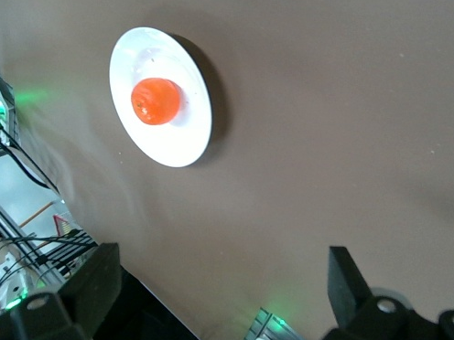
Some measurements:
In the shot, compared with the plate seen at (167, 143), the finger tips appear lower.
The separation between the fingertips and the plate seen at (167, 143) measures 447 mm.
